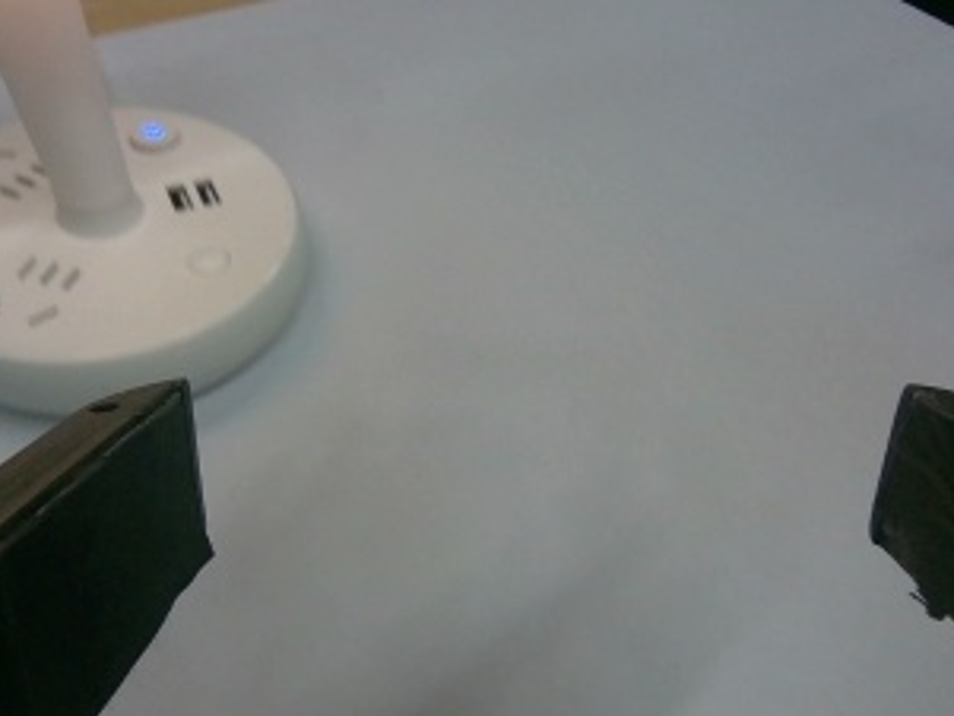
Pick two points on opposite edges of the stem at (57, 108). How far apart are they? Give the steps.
Physical span ≈ 2.2 cm
Edges: (23, 124), (107, 87)
Span in pixels = √((107 - 23)² + (124 - 87)²) = 92 px
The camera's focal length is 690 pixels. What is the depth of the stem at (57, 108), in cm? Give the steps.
Distance from the camera = focal length · physical span / span in pixels = 690 · 2.2 / 92 = 16.5 cm
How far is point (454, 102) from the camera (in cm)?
32.4
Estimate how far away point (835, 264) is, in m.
0.30
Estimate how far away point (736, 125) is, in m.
0.35
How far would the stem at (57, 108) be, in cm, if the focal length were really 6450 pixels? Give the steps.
Distance from the camera = focal length · physical span / span in pixels = 6450 · 2.2 / 92 = 154.2 cm
